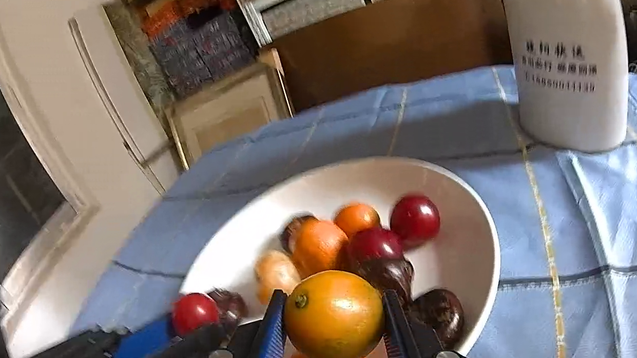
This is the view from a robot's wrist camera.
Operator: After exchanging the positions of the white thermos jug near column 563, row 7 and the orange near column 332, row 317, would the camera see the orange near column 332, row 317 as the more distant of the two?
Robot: yes
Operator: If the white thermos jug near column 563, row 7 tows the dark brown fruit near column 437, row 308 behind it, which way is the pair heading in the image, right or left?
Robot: right
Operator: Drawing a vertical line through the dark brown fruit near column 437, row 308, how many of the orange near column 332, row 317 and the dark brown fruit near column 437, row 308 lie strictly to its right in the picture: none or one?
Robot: none
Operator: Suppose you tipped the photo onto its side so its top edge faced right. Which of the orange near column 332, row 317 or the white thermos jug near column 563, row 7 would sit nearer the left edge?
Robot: the orange
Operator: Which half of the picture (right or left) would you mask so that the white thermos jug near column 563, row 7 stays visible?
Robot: left
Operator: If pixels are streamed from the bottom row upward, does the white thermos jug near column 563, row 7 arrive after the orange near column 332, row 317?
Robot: yes
